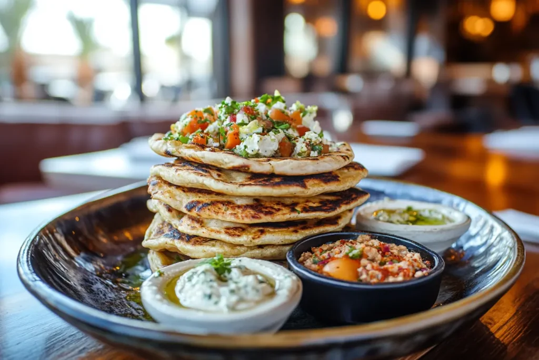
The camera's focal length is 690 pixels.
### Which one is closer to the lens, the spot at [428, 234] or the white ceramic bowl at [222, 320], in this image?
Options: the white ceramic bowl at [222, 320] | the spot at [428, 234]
the white ceramic bowl at [222, 320]

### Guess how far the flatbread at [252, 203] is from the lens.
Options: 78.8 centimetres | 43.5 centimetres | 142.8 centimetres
43.5 centimetres

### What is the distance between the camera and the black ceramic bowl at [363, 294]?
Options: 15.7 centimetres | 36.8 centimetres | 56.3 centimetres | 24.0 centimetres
36.8 centimetres

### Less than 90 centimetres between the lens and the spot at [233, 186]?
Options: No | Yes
Yes

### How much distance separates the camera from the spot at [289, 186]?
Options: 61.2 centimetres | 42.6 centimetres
42.6 centimetres

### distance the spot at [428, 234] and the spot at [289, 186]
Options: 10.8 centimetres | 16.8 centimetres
10.8 centimetres

